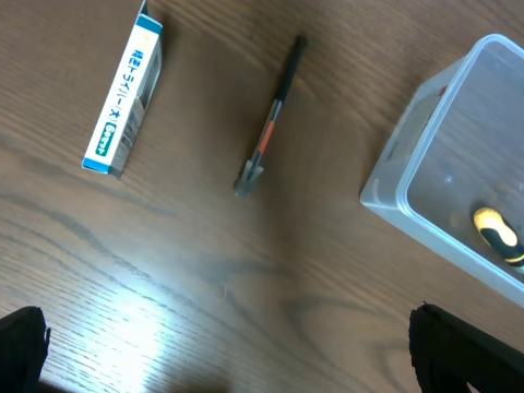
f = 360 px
Give the depth of the screwdriver at x=498, y=233 relative to the camera.
A. 24.5 cm
B. 38.8 cm
C. 97.3 cm
D. 61.5 cm

B. 38.8 cm

From the tips of the fingers, how far forward along the approach axis is the box at x=115, y=135?
A. 20.5 cm
B. 11.3 cm
C. 68.4 cm
D. 37.5 cm

A. 20.5 cm

Please say if the box at x=115, y=135 is on the left or right of the tool.
A. right
B. left

B. left

can u tell if the screwdriver at x=498, y=233 is left or right of gripper
A. left
B. right

B. right

